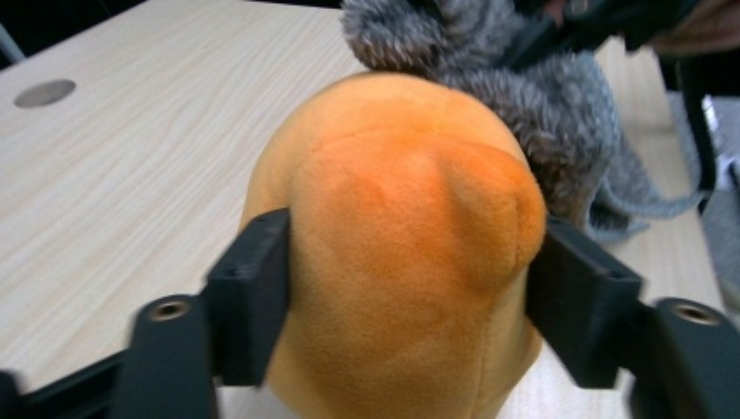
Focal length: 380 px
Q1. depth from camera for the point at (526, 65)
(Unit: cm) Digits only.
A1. 12.8

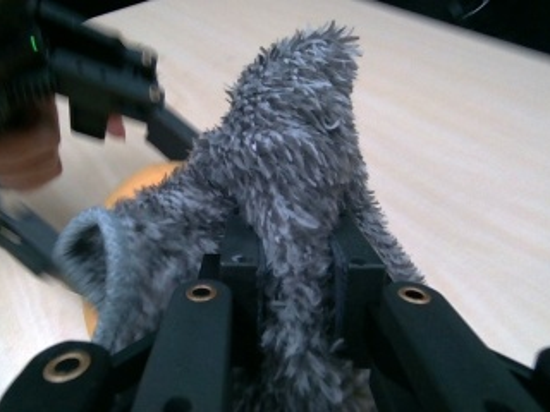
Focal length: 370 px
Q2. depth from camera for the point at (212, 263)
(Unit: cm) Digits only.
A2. 8.3

